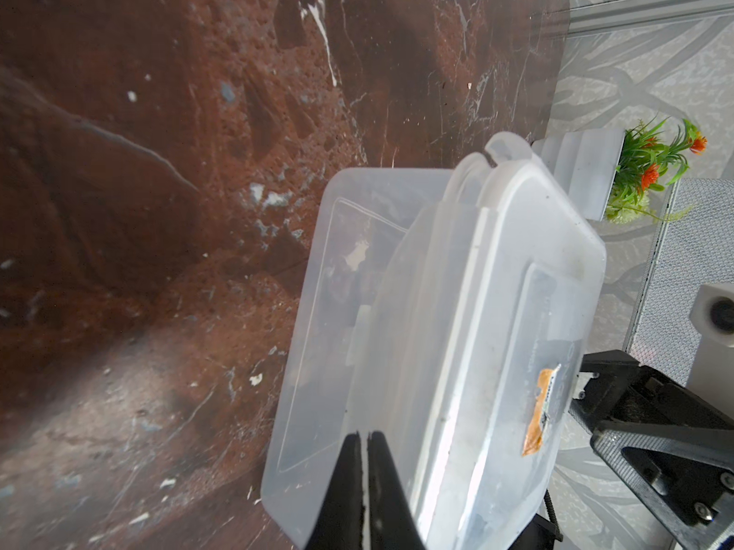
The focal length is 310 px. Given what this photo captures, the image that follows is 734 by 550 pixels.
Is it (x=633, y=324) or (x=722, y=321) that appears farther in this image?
(x=633, y=324)

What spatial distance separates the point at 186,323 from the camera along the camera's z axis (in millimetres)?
103

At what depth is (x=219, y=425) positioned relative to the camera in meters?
0.12

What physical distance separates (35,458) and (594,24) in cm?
83.9

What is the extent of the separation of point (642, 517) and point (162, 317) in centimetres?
91.0

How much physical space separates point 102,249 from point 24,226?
1.5 cm

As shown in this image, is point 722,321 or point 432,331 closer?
point 432,331

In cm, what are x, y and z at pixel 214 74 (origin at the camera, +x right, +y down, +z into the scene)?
(-4.6, -5.7, 9.4)

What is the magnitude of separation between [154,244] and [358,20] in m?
0.12

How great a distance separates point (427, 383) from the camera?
0.09 metres

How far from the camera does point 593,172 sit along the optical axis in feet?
1.41

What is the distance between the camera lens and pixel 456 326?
0.09 m

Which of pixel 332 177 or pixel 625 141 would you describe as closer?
pixel 332 177

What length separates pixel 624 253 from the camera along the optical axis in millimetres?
584

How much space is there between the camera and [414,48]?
0.578ft

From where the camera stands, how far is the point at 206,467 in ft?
0.40

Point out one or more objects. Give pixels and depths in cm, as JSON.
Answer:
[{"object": "stacked lunch boxes", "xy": [453, 310], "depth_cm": 8.9}]

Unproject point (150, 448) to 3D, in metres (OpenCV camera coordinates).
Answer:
(-0.072, 0.054, 0.102)
